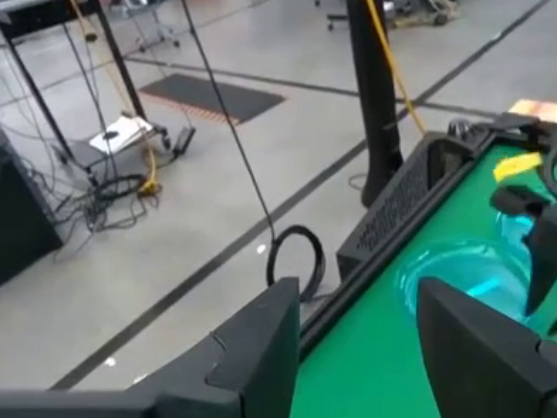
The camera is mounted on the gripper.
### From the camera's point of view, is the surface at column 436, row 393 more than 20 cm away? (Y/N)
N.

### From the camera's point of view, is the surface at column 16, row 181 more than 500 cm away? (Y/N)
N.

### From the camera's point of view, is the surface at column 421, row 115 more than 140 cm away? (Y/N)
Y.

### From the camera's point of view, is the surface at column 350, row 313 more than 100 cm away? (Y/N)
N.

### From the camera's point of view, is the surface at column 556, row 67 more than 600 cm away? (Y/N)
N.

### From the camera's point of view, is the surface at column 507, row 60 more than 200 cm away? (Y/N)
Y.

